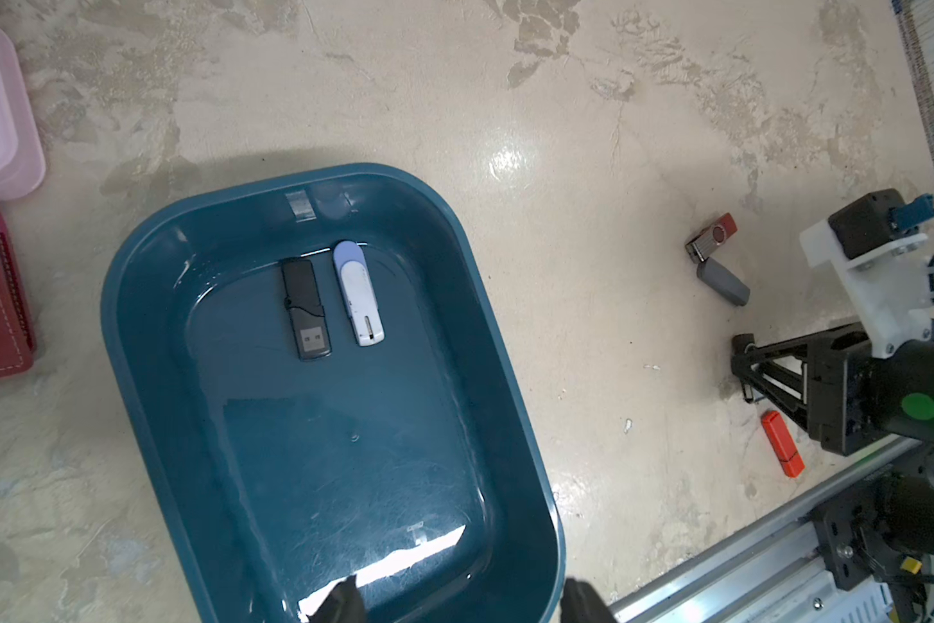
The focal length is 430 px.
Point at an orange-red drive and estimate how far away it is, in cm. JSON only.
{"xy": [782, 444], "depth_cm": 37.6}
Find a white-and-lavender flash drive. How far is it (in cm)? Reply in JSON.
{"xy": [359, 295], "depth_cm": 25.6}
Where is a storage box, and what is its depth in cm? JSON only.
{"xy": [336, 464], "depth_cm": 25.3}
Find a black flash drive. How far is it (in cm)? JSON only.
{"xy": [307, 307], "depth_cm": 24.7}
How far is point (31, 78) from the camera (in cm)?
22.3
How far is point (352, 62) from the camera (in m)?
0.281
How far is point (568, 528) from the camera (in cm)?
30.4
